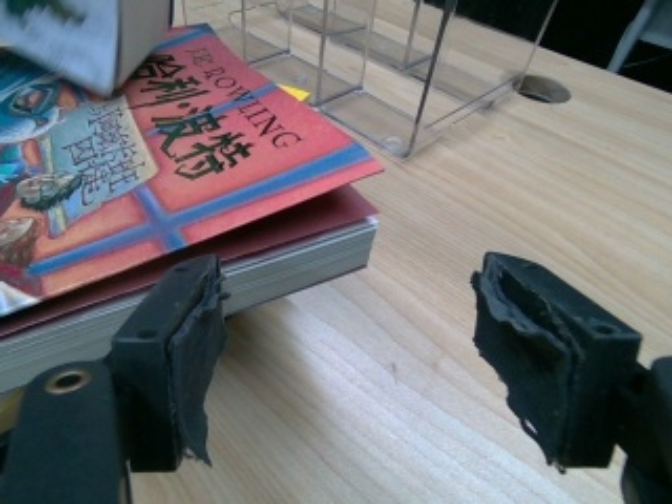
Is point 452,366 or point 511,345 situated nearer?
point 511,345

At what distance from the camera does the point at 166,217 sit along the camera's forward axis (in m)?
0.113

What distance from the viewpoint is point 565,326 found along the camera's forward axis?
0.075 meters

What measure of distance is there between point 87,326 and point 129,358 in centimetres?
5.2

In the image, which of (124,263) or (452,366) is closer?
(124,263)

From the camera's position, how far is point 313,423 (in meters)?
0.169

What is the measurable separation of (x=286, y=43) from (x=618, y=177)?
0.908ft

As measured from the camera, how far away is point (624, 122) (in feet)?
1.156

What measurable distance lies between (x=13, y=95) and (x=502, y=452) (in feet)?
0.756

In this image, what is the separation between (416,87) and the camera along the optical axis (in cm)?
35.8

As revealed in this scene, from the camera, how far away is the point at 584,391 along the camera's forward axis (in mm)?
71

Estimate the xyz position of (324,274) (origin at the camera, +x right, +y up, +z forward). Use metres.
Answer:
(-0.004, -0.007, 0.138)

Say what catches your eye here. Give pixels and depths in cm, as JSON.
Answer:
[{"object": "rack", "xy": [393, 64], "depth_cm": 38.2}]

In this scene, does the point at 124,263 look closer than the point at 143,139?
Yes

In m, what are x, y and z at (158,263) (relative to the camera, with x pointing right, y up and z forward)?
(-0.045, -0.003, 0.114)

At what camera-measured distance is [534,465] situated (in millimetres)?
168

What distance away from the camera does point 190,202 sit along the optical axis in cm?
11.8

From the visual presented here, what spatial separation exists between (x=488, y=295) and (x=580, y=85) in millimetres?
375
